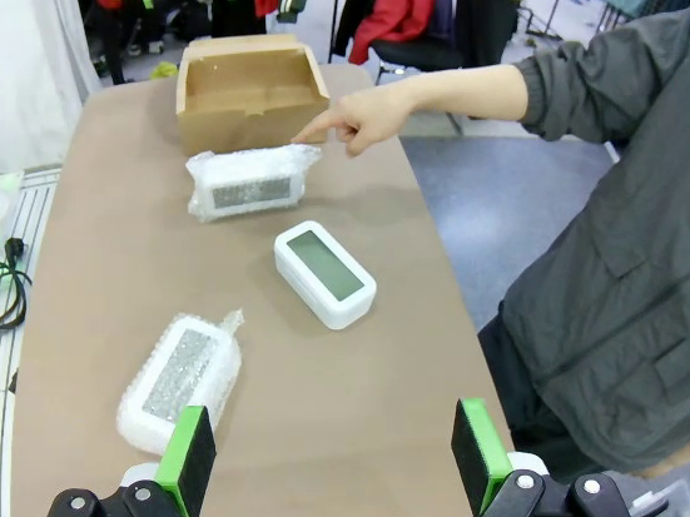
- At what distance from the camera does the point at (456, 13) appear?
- Its depth is about 2.14 meters.
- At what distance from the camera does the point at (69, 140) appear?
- Its depth is about 1.75 meters.
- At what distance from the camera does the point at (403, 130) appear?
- Its depth is about 2.29 meters.
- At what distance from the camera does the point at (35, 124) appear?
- Its depth is about 1.61 meters.
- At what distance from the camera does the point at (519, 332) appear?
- Its depth is about 0.66 meters.
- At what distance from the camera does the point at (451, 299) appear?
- Its depth is about 0.60 meters.
